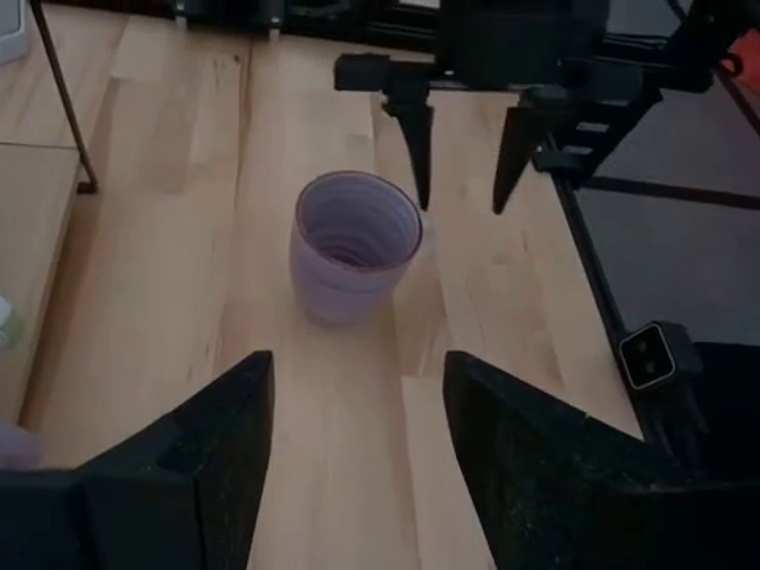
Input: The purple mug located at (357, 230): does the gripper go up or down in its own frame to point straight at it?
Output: down
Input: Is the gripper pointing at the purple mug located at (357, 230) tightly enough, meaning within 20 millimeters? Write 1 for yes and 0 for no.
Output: 0
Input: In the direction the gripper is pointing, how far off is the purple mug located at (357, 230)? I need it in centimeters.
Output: 29.2 centimeters
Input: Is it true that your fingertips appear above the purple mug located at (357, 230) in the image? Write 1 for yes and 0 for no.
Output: 0
